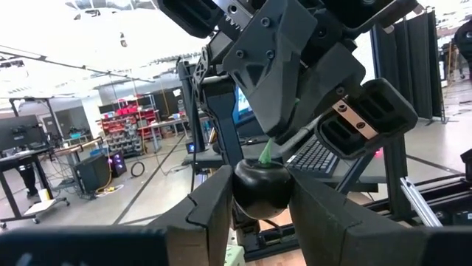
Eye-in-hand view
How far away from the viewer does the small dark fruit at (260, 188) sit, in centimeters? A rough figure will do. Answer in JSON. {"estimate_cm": 9}
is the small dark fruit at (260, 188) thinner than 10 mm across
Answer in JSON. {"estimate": false}
